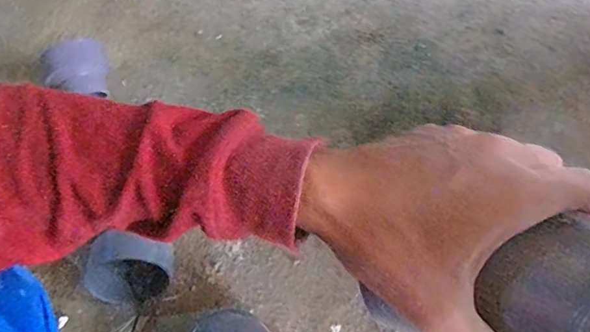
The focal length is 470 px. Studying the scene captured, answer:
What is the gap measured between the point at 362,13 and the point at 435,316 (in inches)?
27.70

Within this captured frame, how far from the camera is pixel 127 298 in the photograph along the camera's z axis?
59.7 cm

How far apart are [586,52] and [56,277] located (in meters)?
0.840

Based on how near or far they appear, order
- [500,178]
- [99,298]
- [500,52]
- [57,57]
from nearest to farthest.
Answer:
1. [500,178]
2. [99,298]
3. [57,57]
4. [500,52]

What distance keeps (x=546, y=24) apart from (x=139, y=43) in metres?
0.693

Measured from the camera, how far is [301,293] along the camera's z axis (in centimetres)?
59.5

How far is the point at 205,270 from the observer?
61.3cm

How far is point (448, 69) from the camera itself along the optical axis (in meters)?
0.748

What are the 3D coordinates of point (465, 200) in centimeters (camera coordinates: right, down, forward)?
(7.1, 1.4, 20.0)

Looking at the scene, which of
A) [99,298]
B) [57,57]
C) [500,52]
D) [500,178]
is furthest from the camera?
[500,52]

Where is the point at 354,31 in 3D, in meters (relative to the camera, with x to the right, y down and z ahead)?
(0.101, -0.230, 0.789)

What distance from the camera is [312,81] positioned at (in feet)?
2.462

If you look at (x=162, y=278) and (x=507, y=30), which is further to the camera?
(x=507, y=30)

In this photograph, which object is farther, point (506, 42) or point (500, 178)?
point (506, 42)

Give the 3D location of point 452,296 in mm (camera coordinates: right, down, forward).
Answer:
(67, 55, 208)

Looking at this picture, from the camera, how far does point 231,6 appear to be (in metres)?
0.857

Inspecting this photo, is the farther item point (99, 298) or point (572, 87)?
point (572, 87)

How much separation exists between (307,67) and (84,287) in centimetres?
45.0

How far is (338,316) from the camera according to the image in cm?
58.1

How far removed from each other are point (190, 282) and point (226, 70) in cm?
34.9

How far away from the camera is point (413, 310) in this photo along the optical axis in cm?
20.5

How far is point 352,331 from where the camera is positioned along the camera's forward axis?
0.574 meters

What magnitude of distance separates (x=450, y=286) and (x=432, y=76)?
58.6cm
